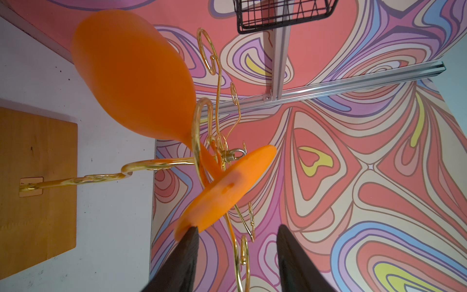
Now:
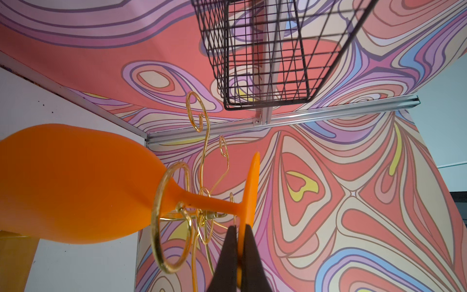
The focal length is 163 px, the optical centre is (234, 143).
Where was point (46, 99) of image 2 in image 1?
[62, 66]
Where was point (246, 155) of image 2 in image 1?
[256, 132]
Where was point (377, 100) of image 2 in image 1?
[396, 68]
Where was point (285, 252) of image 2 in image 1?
[299, 226]
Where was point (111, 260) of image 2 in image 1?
[127, 228]
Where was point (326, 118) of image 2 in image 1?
[340, 91]
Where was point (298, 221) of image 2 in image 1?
[312, 195]
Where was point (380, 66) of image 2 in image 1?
[401, 24]
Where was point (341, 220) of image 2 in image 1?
[358, 194]
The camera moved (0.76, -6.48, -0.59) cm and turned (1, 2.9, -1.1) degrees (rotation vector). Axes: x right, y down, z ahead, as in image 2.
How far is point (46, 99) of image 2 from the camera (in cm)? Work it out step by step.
Match in image 1: (62, 66)
Lens distortion: small, but non-square pixels can throw off triangulation
Depth by eye ≈ 31.6 cm
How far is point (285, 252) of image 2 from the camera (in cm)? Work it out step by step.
Match in image 1: (299, 226)
Lens distortion: small, but non-square pixels can throw off triangulation
Depth by eye ≈ 48.6 cm
